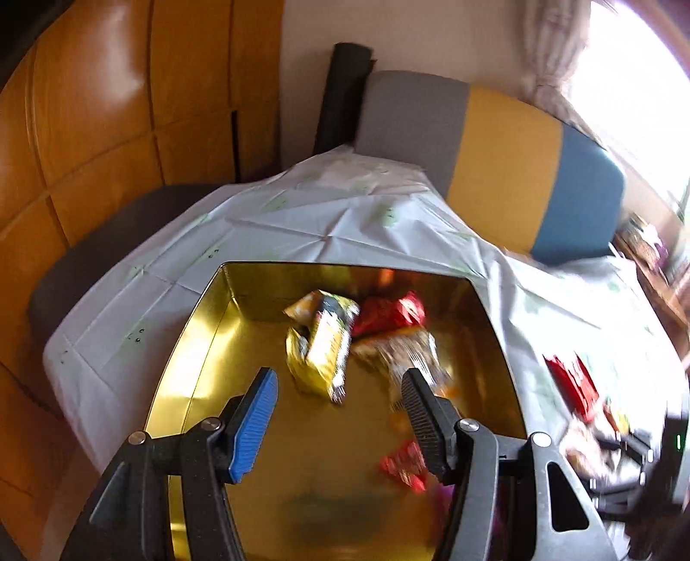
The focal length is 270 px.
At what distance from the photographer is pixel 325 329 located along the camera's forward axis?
22.8cm

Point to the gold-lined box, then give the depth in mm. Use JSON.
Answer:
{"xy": [207, 328], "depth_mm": 240}

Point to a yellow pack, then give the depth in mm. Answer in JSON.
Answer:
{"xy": [321, 345], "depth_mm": 216}

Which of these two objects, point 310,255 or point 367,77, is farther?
point 367,77

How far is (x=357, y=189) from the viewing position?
0.540 metres

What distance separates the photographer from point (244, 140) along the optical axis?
37.52 inches

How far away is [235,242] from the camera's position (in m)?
0.374

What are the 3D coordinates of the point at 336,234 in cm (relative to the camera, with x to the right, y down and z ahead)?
(-0.4, -10.0, 39.0)

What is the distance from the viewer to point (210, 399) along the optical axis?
20.7 centimetres

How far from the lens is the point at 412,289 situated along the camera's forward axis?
0.280 m

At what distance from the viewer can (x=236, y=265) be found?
26.5 cm

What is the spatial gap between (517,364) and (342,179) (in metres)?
0.527

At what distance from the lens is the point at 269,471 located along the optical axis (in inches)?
6.65

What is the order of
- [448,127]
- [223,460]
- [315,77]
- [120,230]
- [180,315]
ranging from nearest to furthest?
[223,460] → [180,315] → [120,230] → [448,127] → [315,77]

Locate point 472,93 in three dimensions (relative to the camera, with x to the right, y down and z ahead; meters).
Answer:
(0.460, -0.713, 0.615)

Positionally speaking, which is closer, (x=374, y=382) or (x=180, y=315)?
(x=374, y=382)

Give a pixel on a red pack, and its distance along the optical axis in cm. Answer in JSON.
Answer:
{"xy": [388, 313], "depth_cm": 25.3}

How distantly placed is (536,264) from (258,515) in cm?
101.4

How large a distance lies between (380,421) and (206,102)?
3.478ft

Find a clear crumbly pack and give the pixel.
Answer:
[414, 350]

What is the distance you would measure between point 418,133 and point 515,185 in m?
0.383
